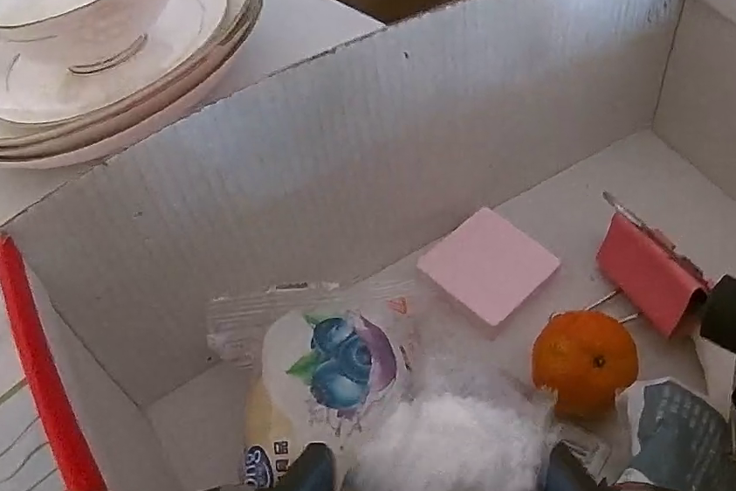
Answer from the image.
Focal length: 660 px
I'm trying to figure out which is smaller in real life, the cotton ball at [450, 466] or the bowl at [43, 1]. Which is it? Return JSON.
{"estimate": "cotton ball"}
From this view, does the orange ball at [586, 352] appear narrower than 2 cm? Return JSON.
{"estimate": false}
Compared with the bowl at [43, 1], is the orange ball at [586, 352] further right or left in the photo? Return JSON.
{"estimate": "right"}
The bowl at [43, 1] is the target. Which way does the cotton ball at [450, 466] have to move in the image to reach it, right or left? Return JSON.
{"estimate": "left"}
With respect to the picture, does the cotton ball at [450, 466] head down or up to reach the orange ball at [586, 352]? Return JSON.
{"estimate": "up"}
